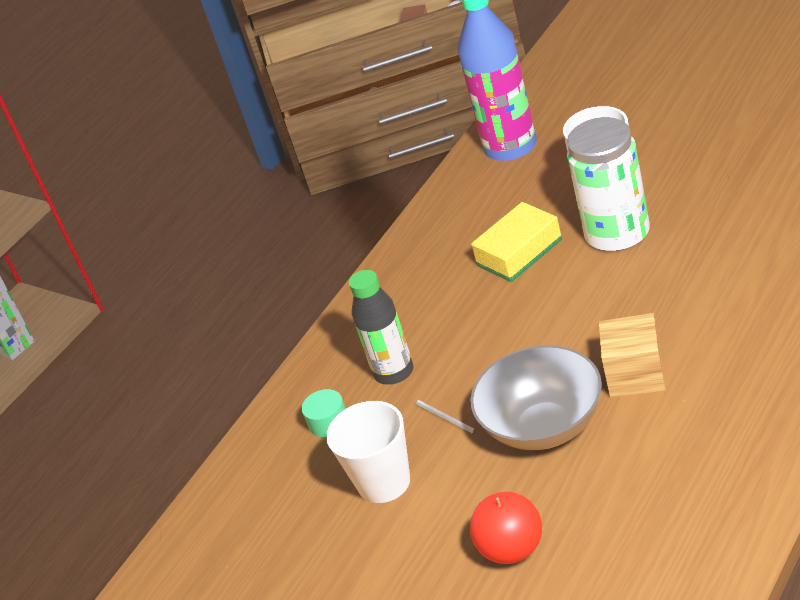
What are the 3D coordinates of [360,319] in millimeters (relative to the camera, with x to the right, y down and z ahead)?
(-41, 20, 1682)

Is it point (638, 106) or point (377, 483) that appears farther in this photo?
point (638, 106)

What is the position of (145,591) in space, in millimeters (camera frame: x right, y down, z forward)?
(-253, 290, 1597)

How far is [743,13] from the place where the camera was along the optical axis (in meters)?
2.110

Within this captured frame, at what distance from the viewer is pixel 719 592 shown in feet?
4.693

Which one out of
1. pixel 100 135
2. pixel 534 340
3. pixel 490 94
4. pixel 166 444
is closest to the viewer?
pixel 534 340

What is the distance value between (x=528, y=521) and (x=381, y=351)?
30.4 cm

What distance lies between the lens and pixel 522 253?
1809 mm

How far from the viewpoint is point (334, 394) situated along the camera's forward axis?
5.599ft

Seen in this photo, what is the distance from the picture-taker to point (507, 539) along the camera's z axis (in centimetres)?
147.2

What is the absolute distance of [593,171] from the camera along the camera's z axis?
1.736 meters

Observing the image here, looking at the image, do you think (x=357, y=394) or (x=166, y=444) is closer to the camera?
(x=357, y=394)

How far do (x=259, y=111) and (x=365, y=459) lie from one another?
2048 mm

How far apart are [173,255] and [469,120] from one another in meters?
0.696

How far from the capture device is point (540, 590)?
148.0 cm

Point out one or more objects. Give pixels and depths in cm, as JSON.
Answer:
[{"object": "bottle", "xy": [495, 84], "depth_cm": 191.9}, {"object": "cylinder", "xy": [322, 410], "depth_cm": 169.2}]

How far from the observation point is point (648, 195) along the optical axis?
1.874 metres

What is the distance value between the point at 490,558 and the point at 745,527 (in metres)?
0.237
